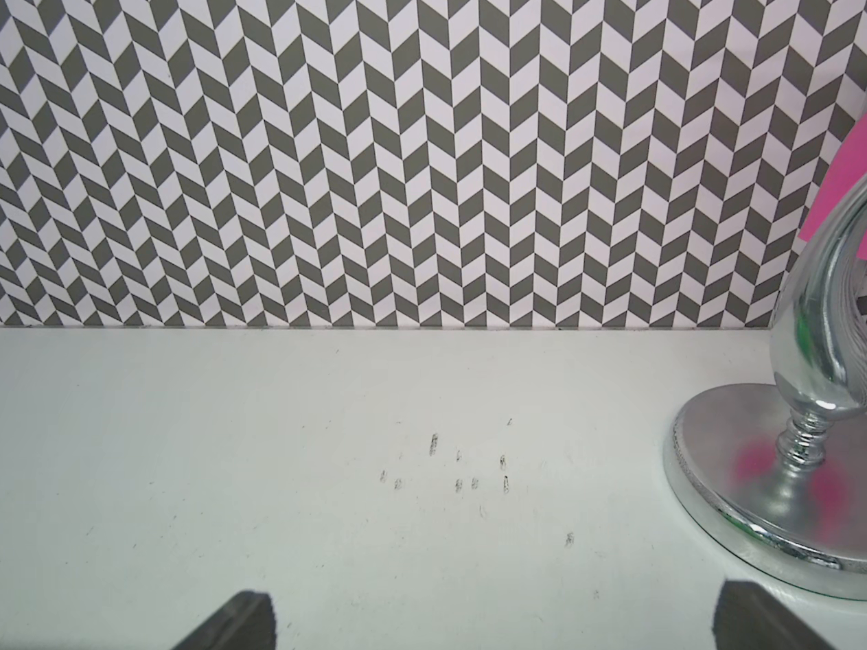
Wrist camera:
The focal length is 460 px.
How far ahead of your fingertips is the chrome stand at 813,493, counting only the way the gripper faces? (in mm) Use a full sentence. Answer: For the fingertips to be even with the chrome stand at 813,493, the arm must advance 139 millimetres.
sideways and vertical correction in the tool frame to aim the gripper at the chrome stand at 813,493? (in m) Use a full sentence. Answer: To center the chrome stand at 813,493 on the tool axis, the gripper moves 0.198 metres to the right and 0.105 metres down.
